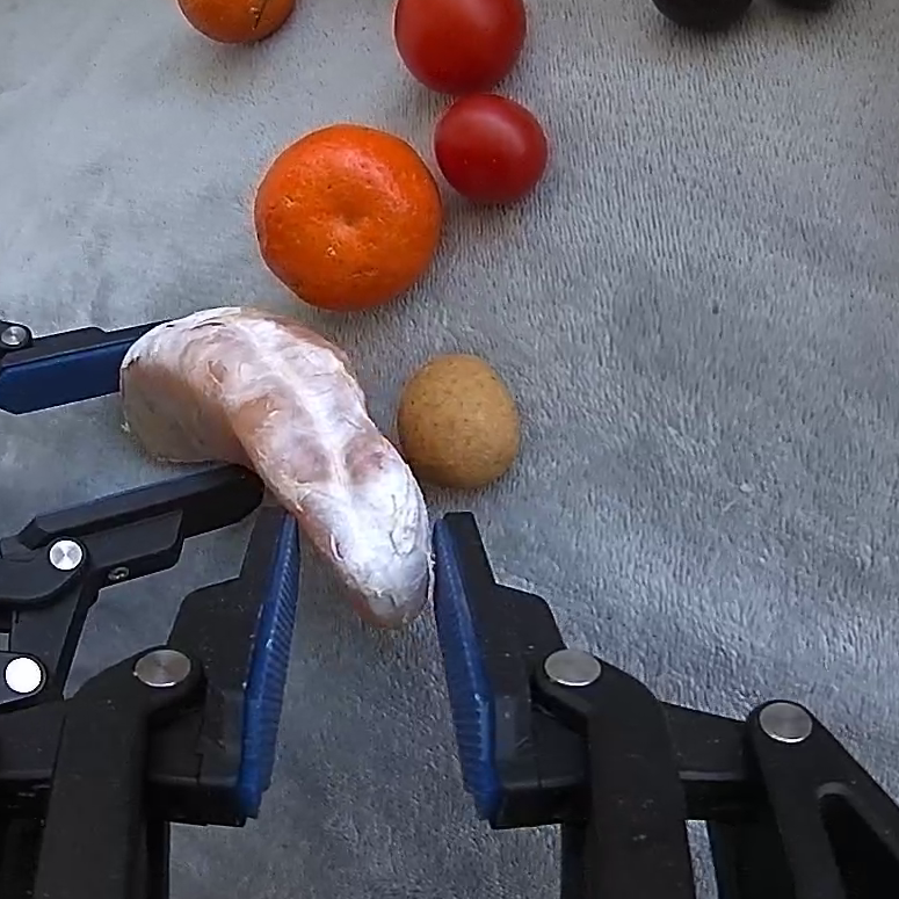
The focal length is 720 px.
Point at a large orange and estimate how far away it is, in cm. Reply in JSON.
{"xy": [348, 207], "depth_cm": 14.4}
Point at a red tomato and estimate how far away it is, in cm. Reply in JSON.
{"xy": [457, 13], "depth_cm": 14.6}
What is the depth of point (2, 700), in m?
0.108
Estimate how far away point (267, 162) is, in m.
0.199
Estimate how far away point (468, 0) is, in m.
0.145
